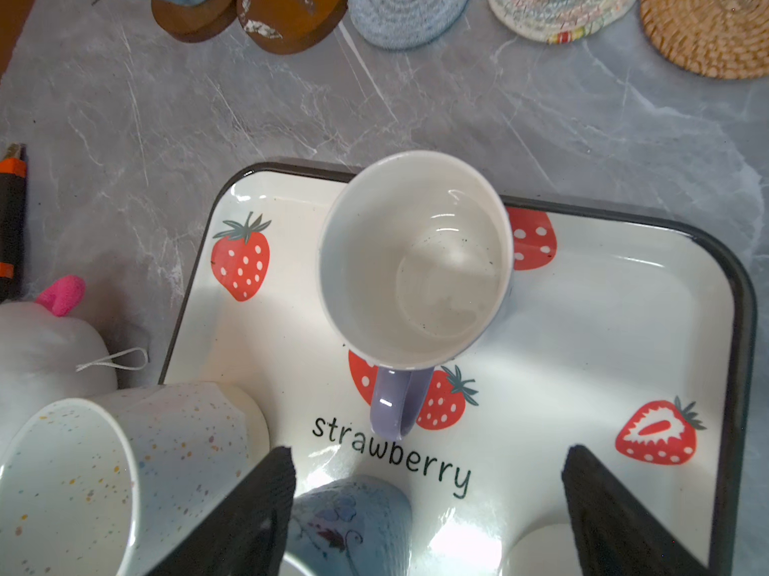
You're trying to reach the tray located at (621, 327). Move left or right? Right.
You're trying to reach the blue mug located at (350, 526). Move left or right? Left.
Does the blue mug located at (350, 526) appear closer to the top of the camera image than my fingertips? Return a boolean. False.
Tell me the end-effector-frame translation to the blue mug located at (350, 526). Left 34 mm, down 65 mm, forward 20 mm.
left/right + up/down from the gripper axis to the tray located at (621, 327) Right 111 mm, down 28 mm.
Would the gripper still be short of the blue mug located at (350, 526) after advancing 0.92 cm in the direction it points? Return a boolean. True
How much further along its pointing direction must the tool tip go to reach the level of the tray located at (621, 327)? 99 mm.
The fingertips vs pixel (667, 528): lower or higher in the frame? Higher.
